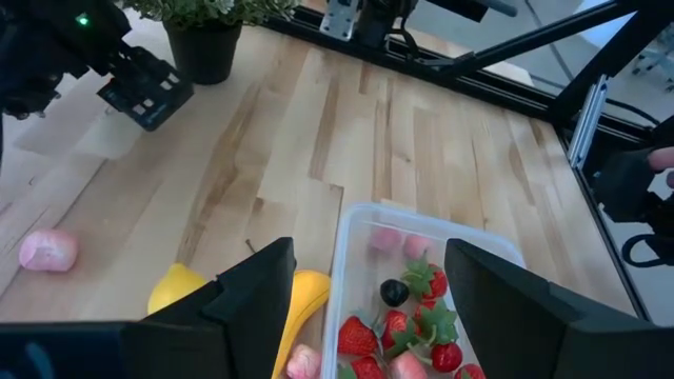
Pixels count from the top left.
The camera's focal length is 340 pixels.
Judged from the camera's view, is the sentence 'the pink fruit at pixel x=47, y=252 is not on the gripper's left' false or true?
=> false
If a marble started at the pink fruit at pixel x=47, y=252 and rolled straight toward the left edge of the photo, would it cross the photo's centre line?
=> no
